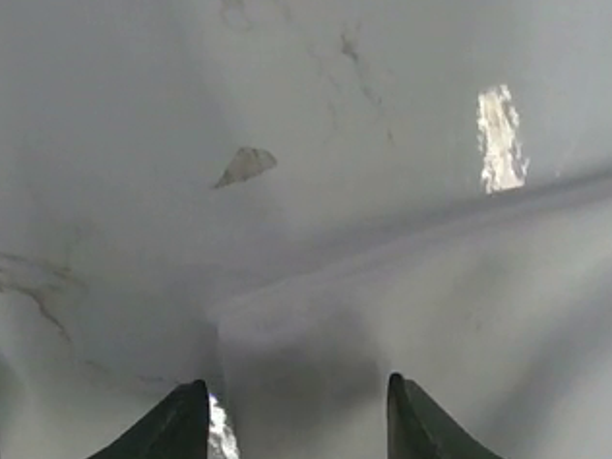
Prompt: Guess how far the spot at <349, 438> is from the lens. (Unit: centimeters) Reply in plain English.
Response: From the viewpoint of this photo, the spot at <349, 438> is 15.9 cm away.

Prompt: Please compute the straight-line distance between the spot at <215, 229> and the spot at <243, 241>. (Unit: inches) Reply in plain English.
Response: The straight-line distance between the spot at <215, 229> and the spot at <243, 241> is 0.2 in.

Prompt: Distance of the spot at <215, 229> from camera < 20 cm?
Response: Yes.

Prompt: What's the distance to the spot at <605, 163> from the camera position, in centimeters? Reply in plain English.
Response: The distance from the camera to the spot at <605, 163> is 14.7 cm.

